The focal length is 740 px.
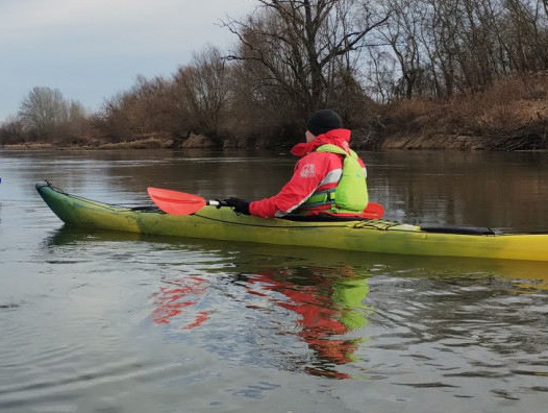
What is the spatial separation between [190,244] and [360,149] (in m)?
28.2

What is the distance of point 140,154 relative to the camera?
1563 inches

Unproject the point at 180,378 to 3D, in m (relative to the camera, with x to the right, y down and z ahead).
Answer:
(-0.51, 0.92, 4.05)

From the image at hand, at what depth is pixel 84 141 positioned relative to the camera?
62.1 metres

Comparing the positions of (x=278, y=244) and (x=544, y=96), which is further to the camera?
(x=544, y=96)

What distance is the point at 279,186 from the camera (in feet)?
53.2

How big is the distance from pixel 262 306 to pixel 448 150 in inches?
1135

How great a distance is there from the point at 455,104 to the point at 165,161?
46.2 feet

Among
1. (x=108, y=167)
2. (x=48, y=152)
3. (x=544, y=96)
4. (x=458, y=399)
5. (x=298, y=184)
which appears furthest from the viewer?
(x=48, y=152)

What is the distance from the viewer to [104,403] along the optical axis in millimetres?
3657

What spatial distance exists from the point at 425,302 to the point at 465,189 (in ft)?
31.6

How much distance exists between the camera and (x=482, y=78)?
39.3 metres

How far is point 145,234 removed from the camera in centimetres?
944

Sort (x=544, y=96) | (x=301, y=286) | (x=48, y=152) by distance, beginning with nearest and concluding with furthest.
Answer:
1. (x=301, y=286)
2. (x=544, y=96)
3. (x=48, y=152)

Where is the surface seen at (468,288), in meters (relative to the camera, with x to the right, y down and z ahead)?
(1.57, 0.66, 6.37)

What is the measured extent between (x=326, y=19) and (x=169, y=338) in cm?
3566

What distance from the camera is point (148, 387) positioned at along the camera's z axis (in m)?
3.89

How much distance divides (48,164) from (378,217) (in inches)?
957

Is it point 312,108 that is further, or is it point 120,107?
point 120,107

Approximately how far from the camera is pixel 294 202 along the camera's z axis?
7.97 m

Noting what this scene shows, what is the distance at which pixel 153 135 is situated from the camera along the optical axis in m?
53.6

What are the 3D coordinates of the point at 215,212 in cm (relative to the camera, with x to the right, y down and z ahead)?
(-70, 7, 880)

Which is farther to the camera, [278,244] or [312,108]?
[312,108]
